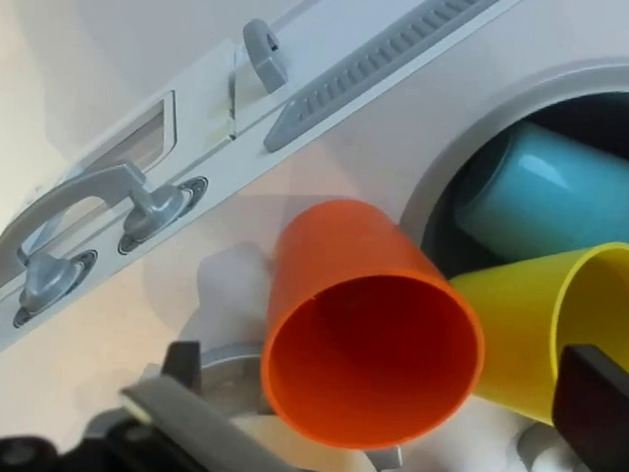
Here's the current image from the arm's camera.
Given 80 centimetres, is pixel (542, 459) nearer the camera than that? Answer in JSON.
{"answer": true}

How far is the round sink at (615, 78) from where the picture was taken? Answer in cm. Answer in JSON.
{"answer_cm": 27.8}

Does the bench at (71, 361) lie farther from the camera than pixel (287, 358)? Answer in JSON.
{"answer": true}

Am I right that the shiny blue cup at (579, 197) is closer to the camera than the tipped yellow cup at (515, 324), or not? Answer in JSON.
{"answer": false}

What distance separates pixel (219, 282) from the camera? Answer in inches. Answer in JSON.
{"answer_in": 11.9}

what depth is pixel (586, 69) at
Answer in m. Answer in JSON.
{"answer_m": 0.276}

